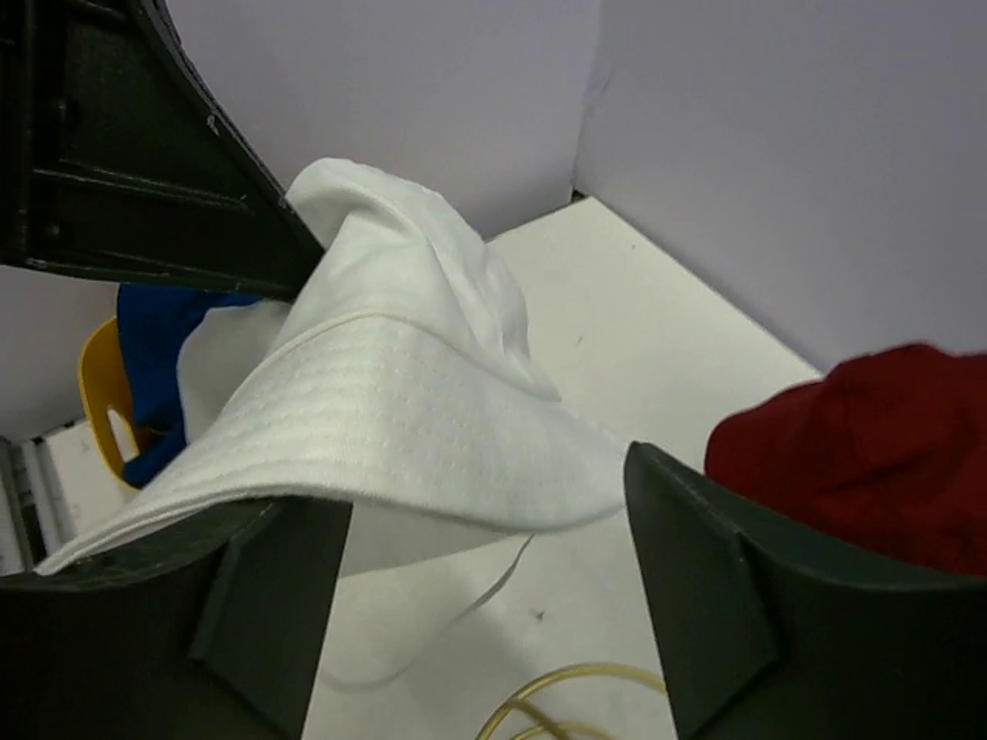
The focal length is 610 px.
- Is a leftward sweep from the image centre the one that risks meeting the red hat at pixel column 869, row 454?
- No
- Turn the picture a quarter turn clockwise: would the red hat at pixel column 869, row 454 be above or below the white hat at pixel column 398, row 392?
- Below
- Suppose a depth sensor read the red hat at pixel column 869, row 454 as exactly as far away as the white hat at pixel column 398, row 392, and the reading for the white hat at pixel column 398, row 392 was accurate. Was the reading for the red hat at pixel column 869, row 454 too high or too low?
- Too low
